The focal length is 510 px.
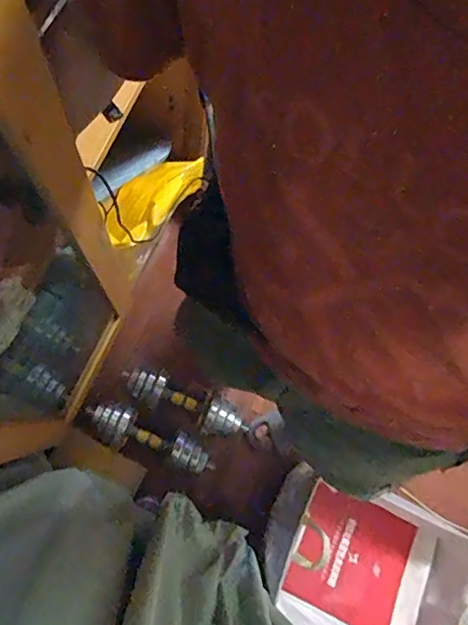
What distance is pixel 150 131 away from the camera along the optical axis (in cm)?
121.9

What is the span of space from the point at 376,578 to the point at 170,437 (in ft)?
2.23

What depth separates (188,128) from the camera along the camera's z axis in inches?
49.43

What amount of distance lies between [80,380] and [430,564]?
3.575 feet

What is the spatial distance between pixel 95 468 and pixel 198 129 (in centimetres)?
93.0

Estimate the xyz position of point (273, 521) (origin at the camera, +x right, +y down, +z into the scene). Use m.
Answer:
(0.091, 0.538, 1.406)

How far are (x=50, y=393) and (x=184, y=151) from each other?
75.6cm

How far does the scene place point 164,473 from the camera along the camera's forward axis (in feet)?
4.64

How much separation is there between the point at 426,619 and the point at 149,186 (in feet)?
4.26

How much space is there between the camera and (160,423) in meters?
1.46

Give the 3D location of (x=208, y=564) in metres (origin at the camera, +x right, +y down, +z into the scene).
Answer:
(-0.064, 0.533, 1.144)

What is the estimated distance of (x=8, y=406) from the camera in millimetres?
1335

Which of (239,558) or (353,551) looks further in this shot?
(353,551)

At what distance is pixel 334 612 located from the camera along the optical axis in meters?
1.48

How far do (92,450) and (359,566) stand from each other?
81.2 cm

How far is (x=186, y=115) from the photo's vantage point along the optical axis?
4.071 feet

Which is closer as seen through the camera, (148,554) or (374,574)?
(148,554)

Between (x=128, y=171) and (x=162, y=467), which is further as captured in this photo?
(x=162, y=467)

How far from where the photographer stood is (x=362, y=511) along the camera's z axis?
160.9cm

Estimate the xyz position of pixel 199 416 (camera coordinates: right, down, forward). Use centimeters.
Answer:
(-10.7, 29.1, 147.9)

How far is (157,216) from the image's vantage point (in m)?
1.03

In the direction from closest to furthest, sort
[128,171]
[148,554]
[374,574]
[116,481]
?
[148,554]
[128,171]
[116,481]
[374,574]

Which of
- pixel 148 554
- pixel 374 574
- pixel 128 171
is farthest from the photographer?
pixel 374 574
